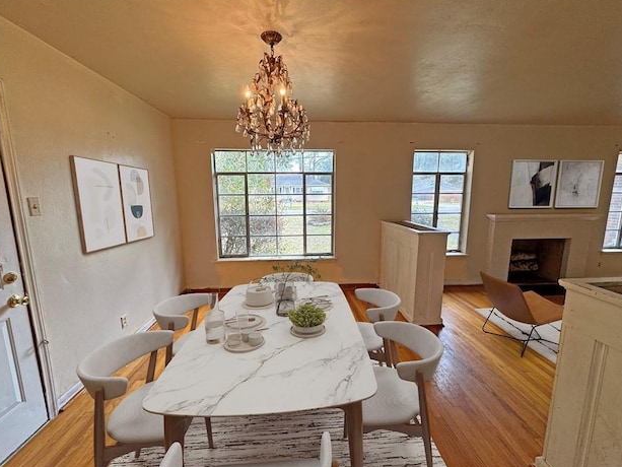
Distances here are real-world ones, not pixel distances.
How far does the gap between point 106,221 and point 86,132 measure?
0.74 metres

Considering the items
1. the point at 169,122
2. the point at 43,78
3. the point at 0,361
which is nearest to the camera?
the point at 0,361

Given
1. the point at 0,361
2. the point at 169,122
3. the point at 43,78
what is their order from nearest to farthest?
the point at 0,361 < the point at 43,78 < the point at 169,122

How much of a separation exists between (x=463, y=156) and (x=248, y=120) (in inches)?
152

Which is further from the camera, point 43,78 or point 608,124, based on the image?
point 608,124

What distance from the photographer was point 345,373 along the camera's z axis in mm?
1114

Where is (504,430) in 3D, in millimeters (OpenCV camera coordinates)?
(1251, 1275, 1762)

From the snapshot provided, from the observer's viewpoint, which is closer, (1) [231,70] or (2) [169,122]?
(1) [231,70]

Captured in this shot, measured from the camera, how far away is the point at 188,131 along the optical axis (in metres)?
3.91

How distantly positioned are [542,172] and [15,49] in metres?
6.10

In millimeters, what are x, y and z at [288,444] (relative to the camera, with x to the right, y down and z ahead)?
(-137, 1296, 1685)

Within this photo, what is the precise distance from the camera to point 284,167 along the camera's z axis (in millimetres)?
4149

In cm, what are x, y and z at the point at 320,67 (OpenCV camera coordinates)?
(7, -134, 225)

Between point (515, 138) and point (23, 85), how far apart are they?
561 centimetres

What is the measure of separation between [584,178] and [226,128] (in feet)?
18.6

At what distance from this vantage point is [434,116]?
3786mm

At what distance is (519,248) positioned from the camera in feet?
15.6

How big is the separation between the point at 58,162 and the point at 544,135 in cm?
600

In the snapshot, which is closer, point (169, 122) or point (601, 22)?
point (601, 22)

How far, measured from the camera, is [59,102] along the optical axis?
2.01 meters

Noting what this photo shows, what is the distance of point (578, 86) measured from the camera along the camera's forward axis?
2.66 meters

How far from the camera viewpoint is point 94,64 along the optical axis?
2.21 meters

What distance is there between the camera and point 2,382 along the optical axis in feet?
5.14
